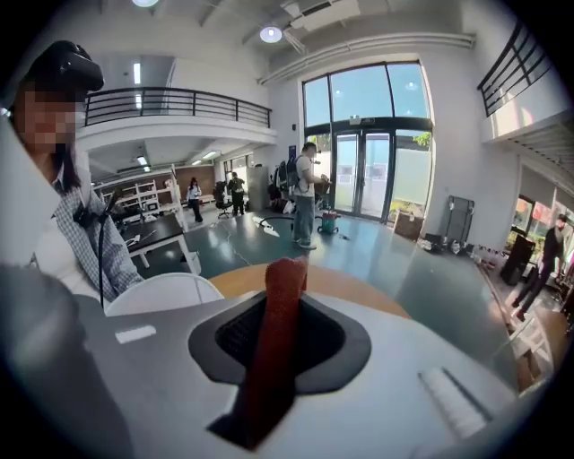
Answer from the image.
[request] I want to know how far point (x=328, y=137) is from the camera.
[reply] 3.29 m.
[request] From point (x=328, y=137), how far is point (x=400, y=264)?
[reply] 3.51 m.
[request] How far into the scene is point (x=376, y=122), counting from the camera?
[reply] 2.37 m.
[request] If you measured from the camera, how much farther would point (x=274, y=130) be than point (x=400, y=264)?
[reply] 2.31 m.
[request] Is the camera closer to point (x=168, y=229) than to point (x=368, y=158)? Yes or no?
[reply] Yes.
[request] Tell me the distance between the camera and point (x=356, y=113).
[reply] 2.58 m.
[request] How far are point (x=168, y=229) and point (x=368, y=158) from each other?
[reply] 4.03 m.
